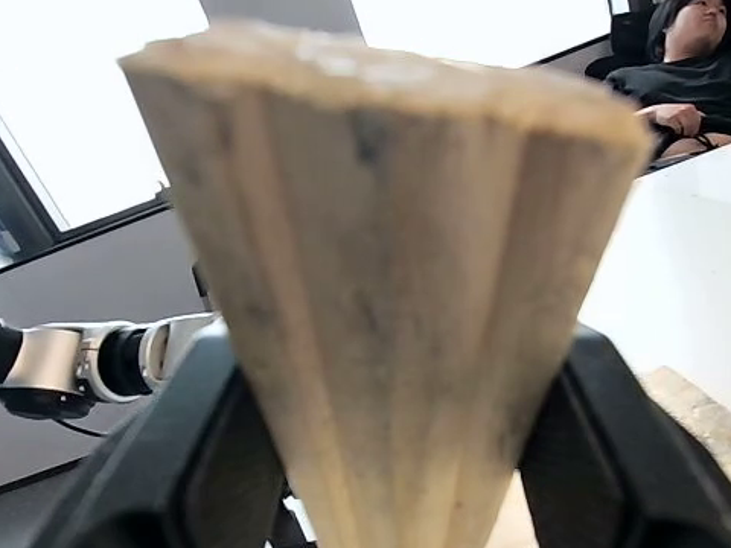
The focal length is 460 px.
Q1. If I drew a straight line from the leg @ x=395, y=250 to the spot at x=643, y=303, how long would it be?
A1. ~44 cm

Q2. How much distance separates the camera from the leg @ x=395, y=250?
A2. ~5 cm

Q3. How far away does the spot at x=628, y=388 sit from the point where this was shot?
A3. ~6 cm

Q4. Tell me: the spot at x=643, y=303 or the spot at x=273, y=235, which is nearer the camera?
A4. the spot at x=273, y=235

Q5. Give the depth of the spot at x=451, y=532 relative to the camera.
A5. ~8 cm

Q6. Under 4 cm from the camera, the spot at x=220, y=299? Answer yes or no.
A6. no

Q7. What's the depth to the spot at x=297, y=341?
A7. ~6 cm

